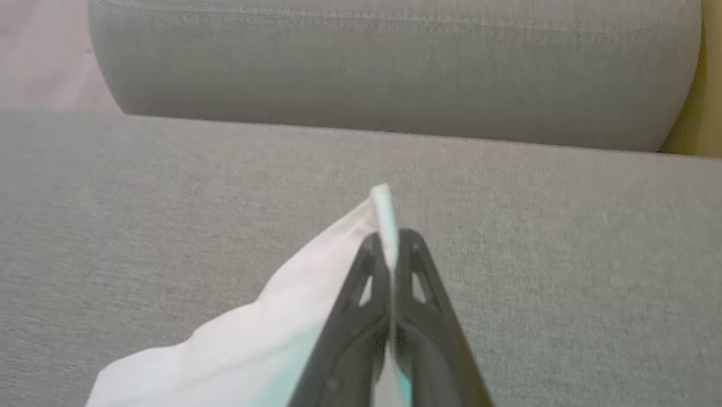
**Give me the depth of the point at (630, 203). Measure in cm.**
22.5 centimetres

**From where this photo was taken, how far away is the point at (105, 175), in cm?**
27.5 centimetres

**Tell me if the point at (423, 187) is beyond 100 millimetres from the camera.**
yes

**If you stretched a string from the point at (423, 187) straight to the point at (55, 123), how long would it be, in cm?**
24.4 centimetres

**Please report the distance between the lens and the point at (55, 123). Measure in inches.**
12.0 inches

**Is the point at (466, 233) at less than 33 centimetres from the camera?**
yes

